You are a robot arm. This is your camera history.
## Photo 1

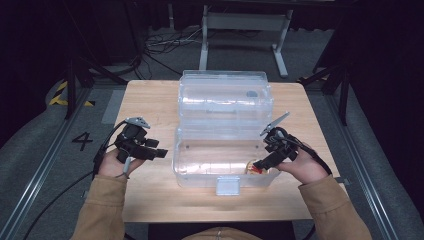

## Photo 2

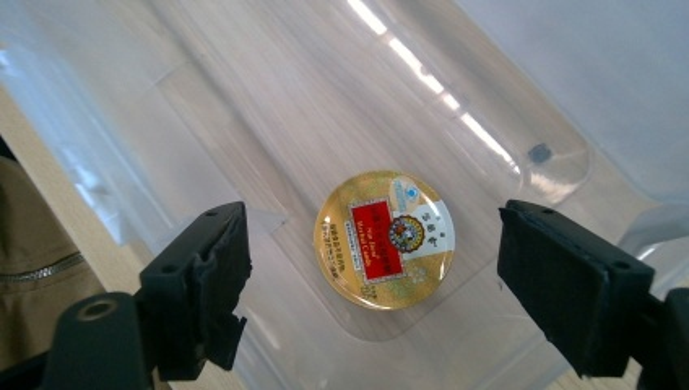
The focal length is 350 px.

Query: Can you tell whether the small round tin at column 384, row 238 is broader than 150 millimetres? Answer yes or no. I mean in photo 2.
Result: no
